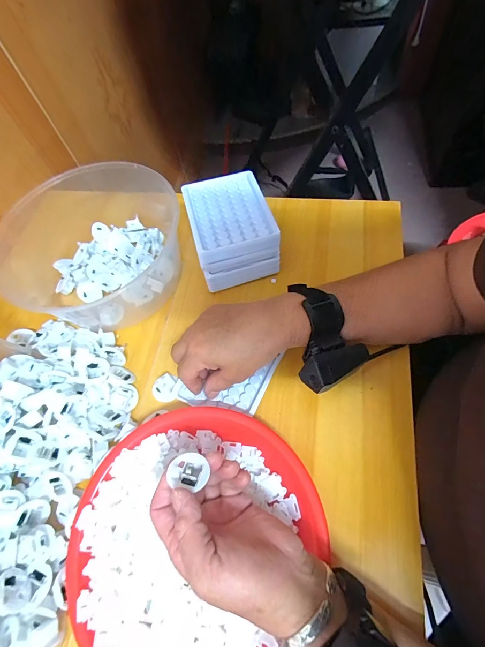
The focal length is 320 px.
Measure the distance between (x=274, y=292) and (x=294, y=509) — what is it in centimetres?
25.5

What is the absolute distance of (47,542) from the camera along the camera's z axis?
297mm

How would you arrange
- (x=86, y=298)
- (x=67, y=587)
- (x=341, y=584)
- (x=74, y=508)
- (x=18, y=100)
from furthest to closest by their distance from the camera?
(x=18, y=100), (x=86, y=298), (x=74, y=508), (x=67, y=587), (x=341, y=584)

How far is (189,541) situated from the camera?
0.693 ft

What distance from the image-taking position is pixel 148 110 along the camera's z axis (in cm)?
87.1

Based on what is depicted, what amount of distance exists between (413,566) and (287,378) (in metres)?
0.20

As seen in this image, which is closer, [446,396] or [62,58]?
[446,396]

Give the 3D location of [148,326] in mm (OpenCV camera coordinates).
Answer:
(-123, 4, 417)

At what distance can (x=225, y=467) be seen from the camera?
0.26 meters

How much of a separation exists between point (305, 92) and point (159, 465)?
47.34 inches

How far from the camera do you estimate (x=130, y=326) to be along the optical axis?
41.6 centimetres

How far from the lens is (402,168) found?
4.110ft

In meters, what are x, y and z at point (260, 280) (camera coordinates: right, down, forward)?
(0.025, -0.058, 0.429)

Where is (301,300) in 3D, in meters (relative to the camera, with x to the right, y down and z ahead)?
(0.058, -0.022, 0.312)

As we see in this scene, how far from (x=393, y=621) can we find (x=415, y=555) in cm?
6.7

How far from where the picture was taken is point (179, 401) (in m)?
0.37

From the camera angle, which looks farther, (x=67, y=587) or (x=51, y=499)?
(x=51, y=499)

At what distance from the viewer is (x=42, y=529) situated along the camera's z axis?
30.4cm

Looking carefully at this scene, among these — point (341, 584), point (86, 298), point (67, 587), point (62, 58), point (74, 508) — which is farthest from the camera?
point (62, 58)

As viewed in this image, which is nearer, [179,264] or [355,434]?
[355,434]

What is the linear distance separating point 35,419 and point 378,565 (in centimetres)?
37.1

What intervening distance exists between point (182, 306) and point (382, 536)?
33.3cm

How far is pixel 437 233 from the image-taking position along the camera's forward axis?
3.203ft
